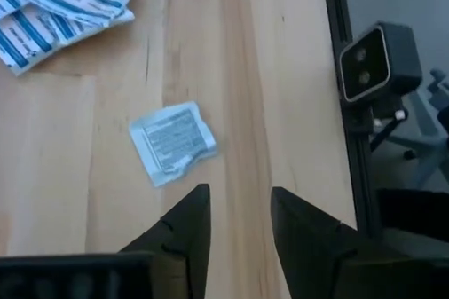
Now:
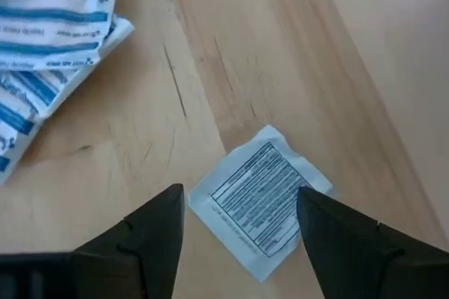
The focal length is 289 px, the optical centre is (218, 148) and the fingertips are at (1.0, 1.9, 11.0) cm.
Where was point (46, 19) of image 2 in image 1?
out of view
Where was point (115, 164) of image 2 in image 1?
[92, 91]
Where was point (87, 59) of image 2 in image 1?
[100, 23]
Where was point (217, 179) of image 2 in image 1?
[151, 120]
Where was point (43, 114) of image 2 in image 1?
[62, 43]
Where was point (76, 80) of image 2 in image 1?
[89, 32]
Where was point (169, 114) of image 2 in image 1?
[136, 75]
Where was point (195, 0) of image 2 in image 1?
[177, 18]
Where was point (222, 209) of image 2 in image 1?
[147, 138]
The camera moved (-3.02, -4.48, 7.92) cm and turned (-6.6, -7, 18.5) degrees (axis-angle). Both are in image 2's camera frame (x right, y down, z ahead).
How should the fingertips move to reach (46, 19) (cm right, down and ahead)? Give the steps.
Same point in image 1: out of view, so can't triangulate
Depth ≈ 12.0 cm
Right of the camera ≈ -7.2 cm
Down from the camera ≈ -5.5 cm
Offset = (right, down, depth) - fingertips = (-7.2, -5.5, 12.0) - (1.0, 1.9, 11.0) = (-8.2, -7.4, 1.0) cm
Would closing now pinch that exact spot? no
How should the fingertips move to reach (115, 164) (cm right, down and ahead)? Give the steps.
Same point in image 1: (92, 91)
Lens distortion: small
With the camera's turn undone = (92, 91) rotated by (6.6, 7, -18.5) degrees = (113, 96)
Shift in y = 96 - 164 = -68 px
Pixels from centre = 96 - 148 = -52 px
Depth = (focal length · move down - pixels from centre · move ahead) / shift = (289 · (-4.48) - (-52) · 7.92) / (-68) = (-1294.72 - (-411.84)) / (-68) = -882.88 / (-68) = 13.0 cm
Right of the camera = (x - centre x) · depth / focal length = (115 - 218) · 13.0 / 289 = -4.6 cm
Down from the camera = (y - centre y) · depth / focal length = (164 - 148) · 13.0 / 289 = 0.7 cm
Offset = (right, down, depth) - fingertips = (-4.6, 0.7, 13.0) - (1.0, 1.9, 11.0) = (-5.6, -1.2, 2.0) cm
Would closing now pinch that exact spot? no
